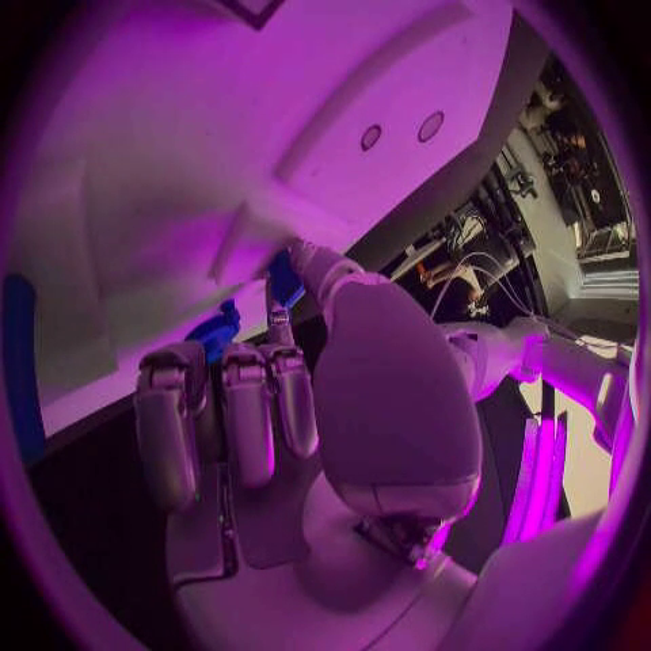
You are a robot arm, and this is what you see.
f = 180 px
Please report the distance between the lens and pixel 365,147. Somewhere near 76 mm.
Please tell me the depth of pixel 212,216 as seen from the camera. Approximately 70 mm.
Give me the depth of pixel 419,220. About 309 mm from the camera.
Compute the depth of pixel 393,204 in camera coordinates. It's about 168 mm away.
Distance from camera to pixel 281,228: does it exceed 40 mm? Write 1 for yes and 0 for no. 1
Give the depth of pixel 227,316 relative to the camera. It's roughly 148 mm from the lens.
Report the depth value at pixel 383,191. I'd estimate 130 mm.
